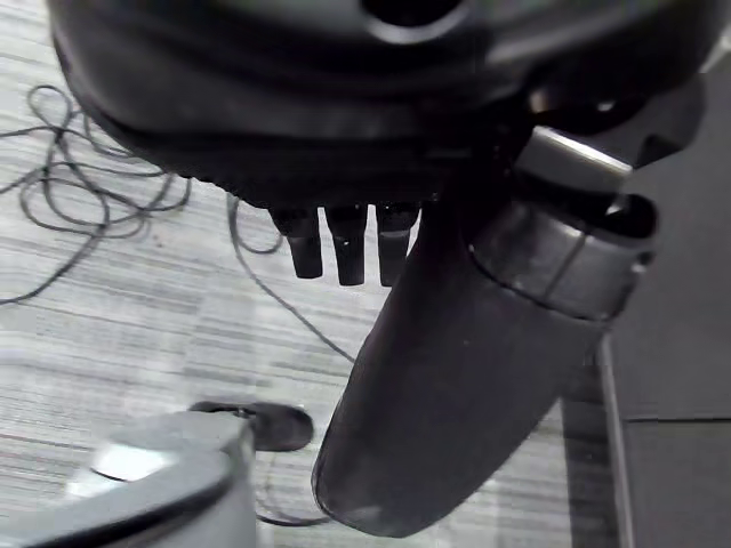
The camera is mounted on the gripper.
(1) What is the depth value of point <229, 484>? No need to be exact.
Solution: 10 inches.
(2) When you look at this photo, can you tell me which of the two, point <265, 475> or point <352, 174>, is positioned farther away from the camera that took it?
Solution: Point <265, 475>.
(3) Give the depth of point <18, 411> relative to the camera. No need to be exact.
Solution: 19 inches.
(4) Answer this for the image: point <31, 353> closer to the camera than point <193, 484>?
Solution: Nope.
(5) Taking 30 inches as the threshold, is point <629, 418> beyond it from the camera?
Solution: Nope.
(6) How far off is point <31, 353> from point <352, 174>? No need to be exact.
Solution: 28 inches.
